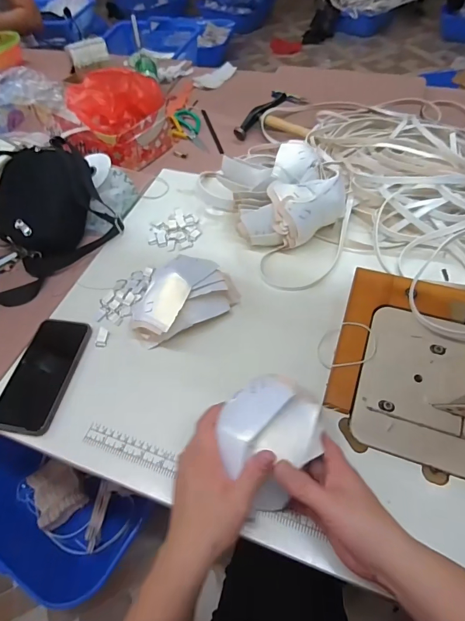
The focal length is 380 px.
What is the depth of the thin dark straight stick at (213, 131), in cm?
97.8
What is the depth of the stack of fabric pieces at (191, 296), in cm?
51.0
